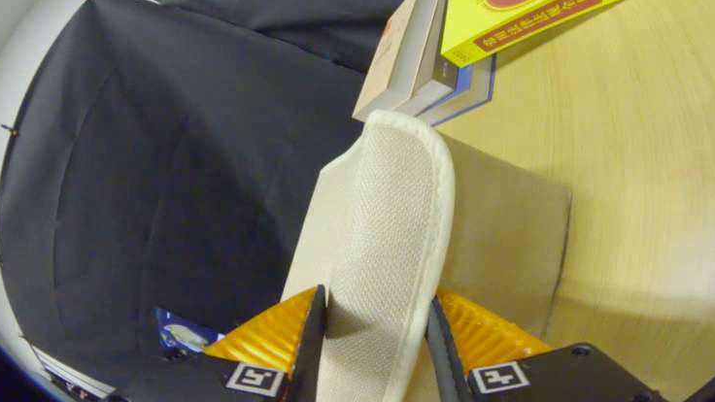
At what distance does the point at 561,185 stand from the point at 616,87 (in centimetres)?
11.2

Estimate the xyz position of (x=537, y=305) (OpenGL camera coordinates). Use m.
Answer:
(0.119, -0.088, -0.178)

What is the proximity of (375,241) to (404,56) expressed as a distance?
373 mm

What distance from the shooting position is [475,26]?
0.289 meters

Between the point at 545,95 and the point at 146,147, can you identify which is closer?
the point at 545,95

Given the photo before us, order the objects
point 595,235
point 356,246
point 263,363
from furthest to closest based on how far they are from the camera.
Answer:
1. point 595,235
2. point 356,246
3. point 263,363

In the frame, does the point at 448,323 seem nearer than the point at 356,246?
Yes

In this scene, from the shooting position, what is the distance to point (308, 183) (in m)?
1.078

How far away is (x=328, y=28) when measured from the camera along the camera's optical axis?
2.767 ft

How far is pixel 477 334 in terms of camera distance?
0.095 metres

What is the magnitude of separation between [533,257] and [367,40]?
905 mm

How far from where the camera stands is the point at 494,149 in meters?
0.325

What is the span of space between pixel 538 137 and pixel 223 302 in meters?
1.136

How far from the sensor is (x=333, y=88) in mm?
1002

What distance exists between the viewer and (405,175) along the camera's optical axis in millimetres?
129

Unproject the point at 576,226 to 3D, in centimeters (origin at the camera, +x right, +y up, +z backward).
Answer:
(16.2, -3.0, -19.4)

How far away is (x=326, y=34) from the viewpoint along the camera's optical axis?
0.874 m
